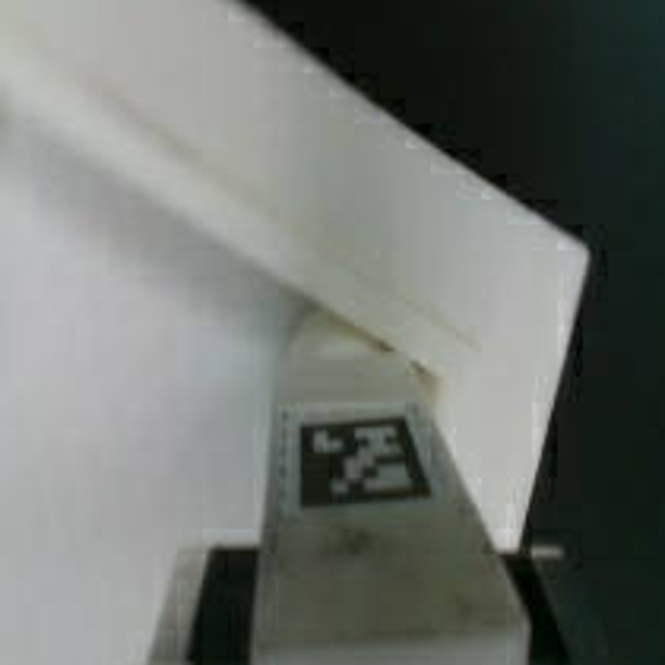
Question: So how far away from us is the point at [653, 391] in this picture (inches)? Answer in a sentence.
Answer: From where the picture was taken, the point at [653, 391] is about 5.8 inches away.

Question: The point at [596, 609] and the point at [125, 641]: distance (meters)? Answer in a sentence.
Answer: In the real scene, the point at [596, 609] and the point at [125, 641] are separated by 0.143 meters, point to point.

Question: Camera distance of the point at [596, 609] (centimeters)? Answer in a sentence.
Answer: From the viewpoint of this photo, the point at [596, 609] is 15.5 centimeters away.

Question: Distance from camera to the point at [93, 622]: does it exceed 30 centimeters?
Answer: no

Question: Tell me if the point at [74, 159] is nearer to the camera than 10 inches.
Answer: yes

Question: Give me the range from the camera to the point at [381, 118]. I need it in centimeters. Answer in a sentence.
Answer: Looking through the camera, the point at [381, 118] is about 11.1 centimeters away.

